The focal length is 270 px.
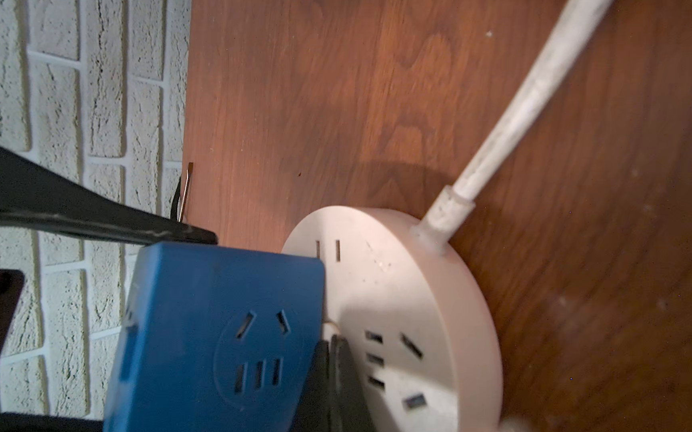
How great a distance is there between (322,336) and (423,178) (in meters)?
0.071

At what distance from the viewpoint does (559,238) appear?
7.0cm

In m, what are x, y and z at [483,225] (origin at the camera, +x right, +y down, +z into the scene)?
(0.041, 0.002, 0.083)

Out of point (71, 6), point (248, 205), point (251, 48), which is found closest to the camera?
point (251, 48)

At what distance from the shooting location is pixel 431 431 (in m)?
0.082

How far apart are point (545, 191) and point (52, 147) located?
624 millimetres

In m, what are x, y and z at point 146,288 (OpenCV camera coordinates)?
(-0.064, 0.021, 0.085)

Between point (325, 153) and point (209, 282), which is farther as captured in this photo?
point (325, 153)

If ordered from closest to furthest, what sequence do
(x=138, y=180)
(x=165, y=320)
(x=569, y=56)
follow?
(x=569, y=56) → (x=165, y=320) → (x=138, y=180)

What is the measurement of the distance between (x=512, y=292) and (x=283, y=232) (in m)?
0.139

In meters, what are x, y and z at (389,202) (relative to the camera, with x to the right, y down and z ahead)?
(0.017, -0.005, 0.109)

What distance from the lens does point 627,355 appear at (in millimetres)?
64

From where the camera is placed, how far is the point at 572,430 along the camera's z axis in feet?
0.241

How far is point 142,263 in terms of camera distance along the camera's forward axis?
91mm

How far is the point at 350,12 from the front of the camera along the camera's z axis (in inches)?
4.41

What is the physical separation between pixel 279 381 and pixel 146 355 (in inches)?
1.79

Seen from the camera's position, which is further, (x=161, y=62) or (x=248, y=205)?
(x=161, y=62)

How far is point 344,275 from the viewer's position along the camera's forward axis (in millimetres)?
105

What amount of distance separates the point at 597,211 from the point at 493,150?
1.01 inches

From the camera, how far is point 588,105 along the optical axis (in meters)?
0.062

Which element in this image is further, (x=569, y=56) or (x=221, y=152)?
(x=221, y=152)

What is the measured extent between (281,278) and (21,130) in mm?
547

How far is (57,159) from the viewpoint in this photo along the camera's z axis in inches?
16.41
